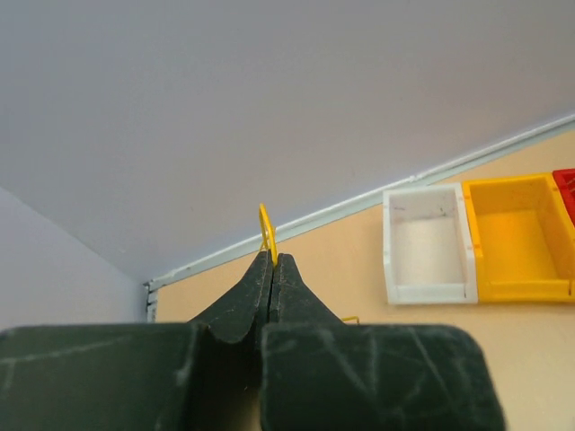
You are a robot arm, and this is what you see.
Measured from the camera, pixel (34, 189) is 55.4 cm away.
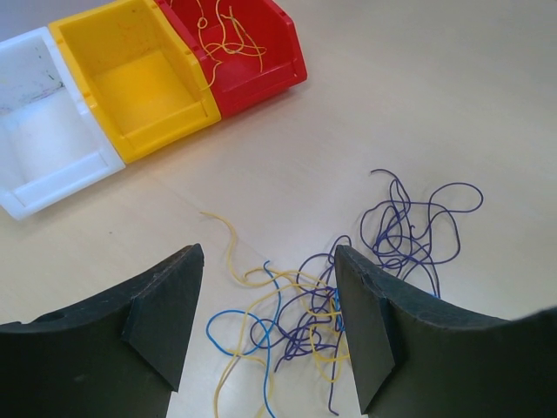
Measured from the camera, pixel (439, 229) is 37.8 cm away.
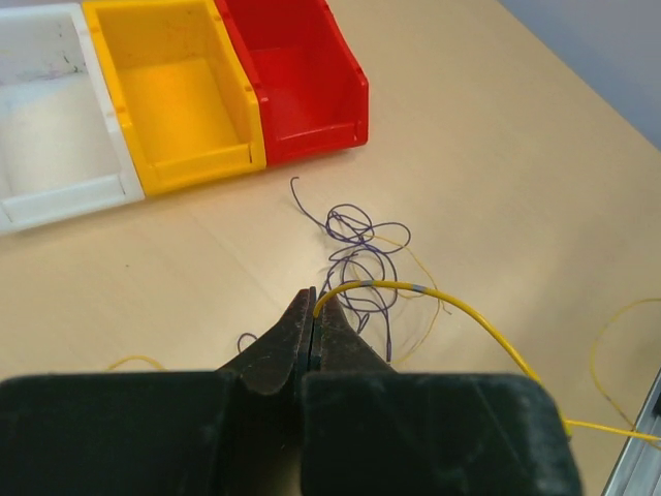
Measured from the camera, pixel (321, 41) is 46.0 cm away.
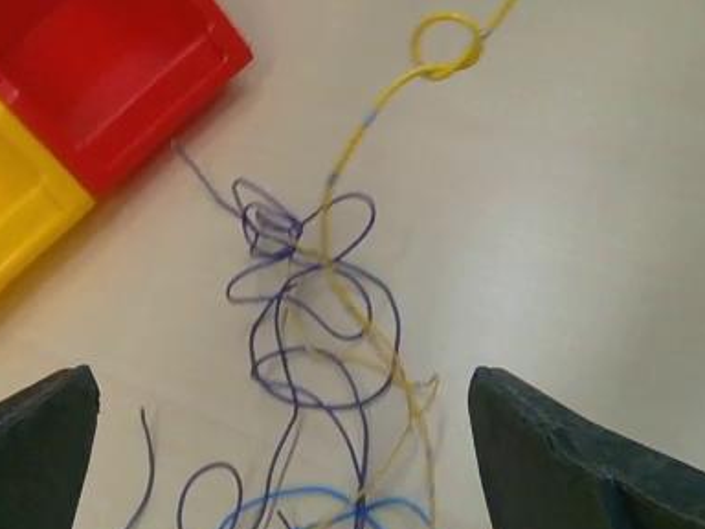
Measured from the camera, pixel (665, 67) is 38.8 cm away.
